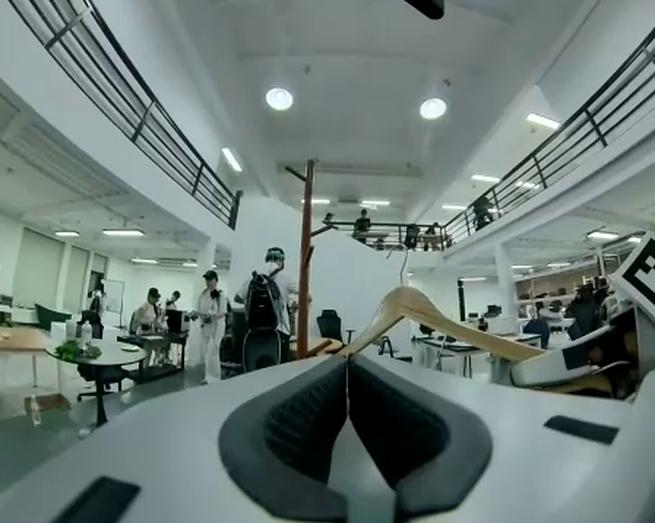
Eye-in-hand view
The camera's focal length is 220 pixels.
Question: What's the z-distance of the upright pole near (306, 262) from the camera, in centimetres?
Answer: I'd say 74.8 cm.

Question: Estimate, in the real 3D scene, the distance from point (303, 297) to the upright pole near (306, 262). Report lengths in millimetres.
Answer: Around 118 mm, point to point.

